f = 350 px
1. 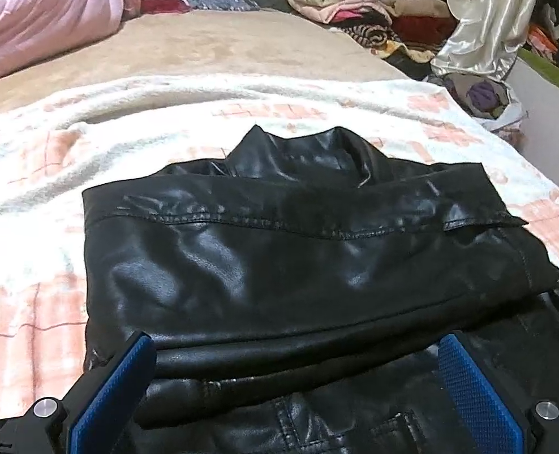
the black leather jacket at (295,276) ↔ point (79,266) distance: 17.2 centimeters.
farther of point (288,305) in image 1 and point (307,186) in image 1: Point (307,186) in image 1.
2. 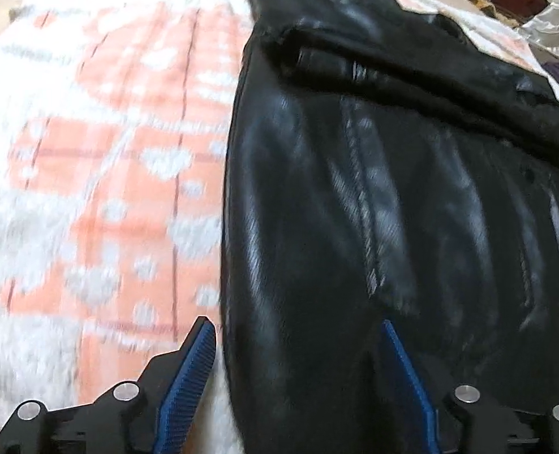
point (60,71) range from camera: 17.5 centimeters.
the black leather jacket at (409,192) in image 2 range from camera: 17.4 centimeters.
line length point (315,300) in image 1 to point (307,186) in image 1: 11.7 centimeters.
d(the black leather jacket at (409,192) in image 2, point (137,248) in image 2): 13.5 centimeters.
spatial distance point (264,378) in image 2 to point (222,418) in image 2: 2.3 centimeters.
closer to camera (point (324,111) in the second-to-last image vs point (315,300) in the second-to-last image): Point (315,300) in the second-to-last image.
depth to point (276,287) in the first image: 22.6 centimeters.
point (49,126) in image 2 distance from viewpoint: 14.8 centimeters.
